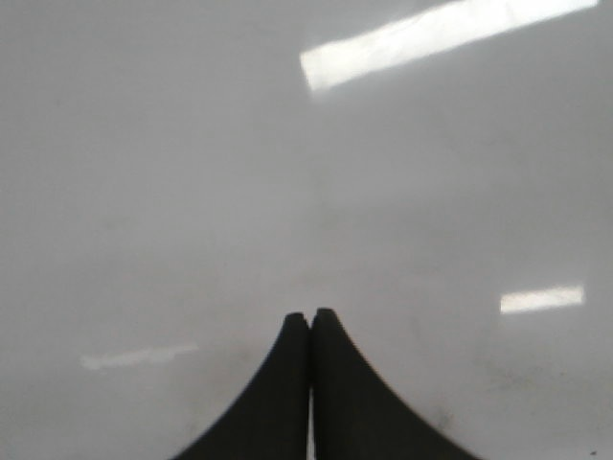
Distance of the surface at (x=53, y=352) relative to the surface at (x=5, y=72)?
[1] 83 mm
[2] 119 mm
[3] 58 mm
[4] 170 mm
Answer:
[4] 170 mm
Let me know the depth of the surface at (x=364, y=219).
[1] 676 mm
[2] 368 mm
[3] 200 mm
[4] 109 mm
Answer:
[3] 200 mm
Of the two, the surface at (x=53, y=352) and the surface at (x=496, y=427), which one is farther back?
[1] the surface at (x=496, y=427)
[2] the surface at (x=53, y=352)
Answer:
[2] the surface at (x=53, y=352)
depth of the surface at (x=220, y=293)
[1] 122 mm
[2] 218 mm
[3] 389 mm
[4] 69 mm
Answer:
[2] 218 mm
